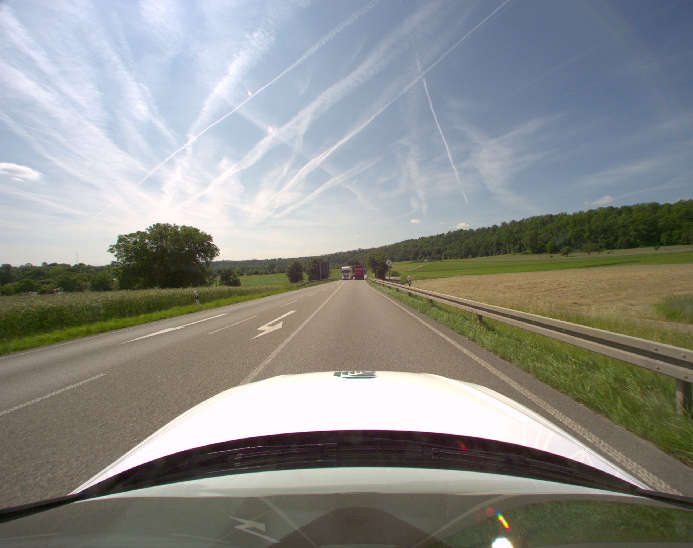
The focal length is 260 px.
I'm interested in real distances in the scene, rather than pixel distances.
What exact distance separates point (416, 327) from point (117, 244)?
64.9 meters

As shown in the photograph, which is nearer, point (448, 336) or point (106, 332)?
point (448, 336)

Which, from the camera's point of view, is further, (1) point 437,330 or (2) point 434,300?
(2) point 434,300

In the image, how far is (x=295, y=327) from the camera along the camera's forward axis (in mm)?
7462

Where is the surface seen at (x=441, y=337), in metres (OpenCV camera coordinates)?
(2.08, 1.47, 5.98)

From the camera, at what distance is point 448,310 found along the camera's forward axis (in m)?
9.20

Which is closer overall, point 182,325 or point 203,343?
point 203,343

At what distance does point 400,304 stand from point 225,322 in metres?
7.65

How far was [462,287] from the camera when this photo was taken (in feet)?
187

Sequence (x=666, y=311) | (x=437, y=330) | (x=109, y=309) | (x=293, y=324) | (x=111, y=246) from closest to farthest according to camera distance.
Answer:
(x=437, y=330)
(x=293, y=324)
(x=109, y=309)
(x=666, y=311)
(x=111, y=246)

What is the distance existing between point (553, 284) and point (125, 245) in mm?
79390

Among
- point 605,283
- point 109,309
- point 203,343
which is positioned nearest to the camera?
point 203,343

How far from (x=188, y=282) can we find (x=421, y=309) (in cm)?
5664

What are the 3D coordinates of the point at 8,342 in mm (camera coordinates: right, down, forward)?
(-8370, 1690, 6321)

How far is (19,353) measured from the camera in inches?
237

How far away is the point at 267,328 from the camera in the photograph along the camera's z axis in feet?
24.2

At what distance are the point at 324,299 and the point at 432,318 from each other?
861cm

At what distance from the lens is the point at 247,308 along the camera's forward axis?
12.8m

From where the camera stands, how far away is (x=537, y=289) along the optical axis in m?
41.0

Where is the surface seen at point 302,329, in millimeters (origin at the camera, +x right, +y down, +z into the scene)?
(-1344, 1563, 7174)

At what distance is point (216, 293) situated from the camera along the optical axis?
1857 cm

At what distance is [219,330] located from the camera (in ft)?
24.3

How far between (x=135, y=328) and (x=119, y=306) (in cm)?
393
